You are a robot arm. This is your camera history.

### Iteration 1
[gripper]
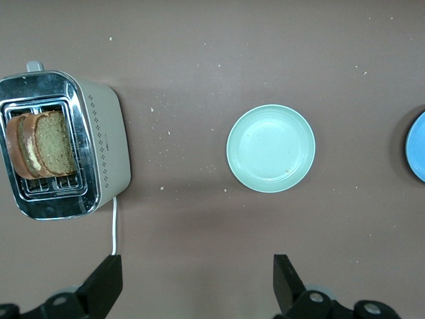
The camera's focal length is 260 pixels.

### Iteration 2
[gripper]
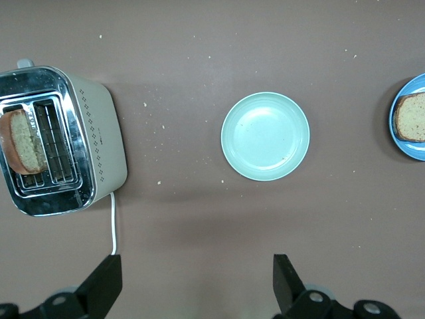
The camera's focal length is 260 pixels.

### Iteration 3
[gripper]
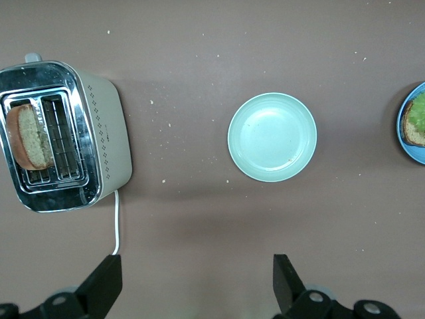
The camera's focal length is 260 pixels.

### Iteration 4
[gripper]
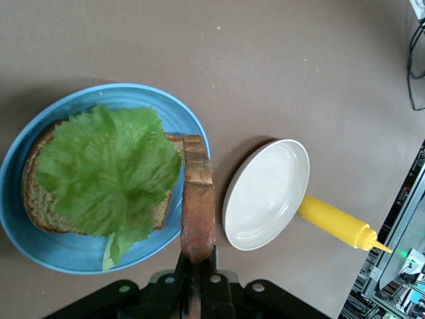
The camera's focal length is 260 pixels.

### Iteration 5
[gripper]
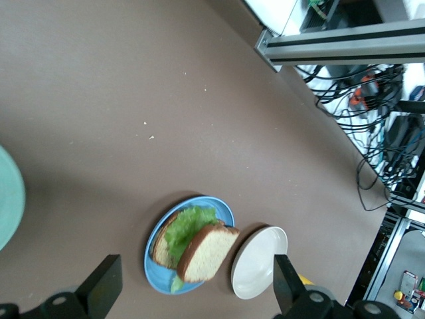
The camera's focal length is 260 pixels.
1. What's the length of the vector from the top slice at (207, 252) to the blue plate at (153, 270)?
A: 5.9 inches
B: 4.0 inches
B
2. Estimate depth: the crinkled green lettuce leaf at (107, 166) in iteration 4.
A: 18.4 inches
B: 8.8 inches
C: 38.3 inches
B
